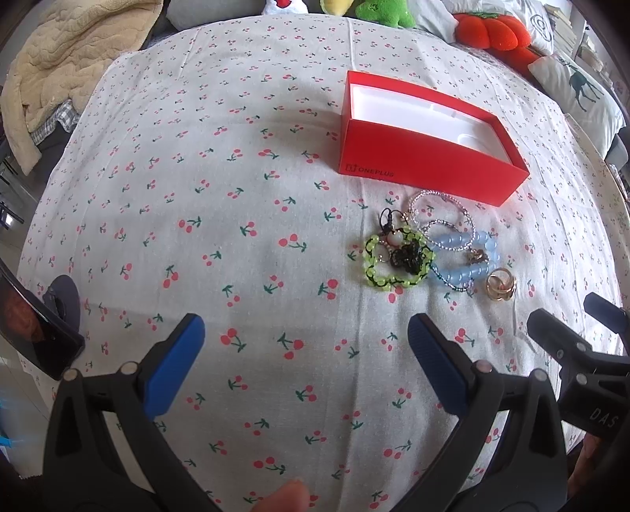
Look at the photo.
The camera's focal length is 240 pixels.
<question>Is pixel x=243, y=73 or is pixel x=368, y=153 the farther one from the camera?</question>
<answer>pixel x=243, y=73</answer>
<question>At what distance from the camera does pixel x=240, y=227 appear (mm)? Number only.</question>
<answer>169</answer>
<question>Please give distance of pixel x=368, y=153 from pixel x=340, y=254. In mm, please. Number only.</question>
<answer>80</answer>
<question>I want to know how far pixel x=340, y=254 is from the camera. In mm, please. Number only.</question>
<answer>164</answer>
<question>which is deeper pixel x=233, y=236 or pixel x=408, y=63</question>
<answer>pixel x=408, y=63</answer>
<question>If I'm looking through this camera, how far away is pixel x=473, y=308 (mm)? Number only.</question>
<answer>147</answer>
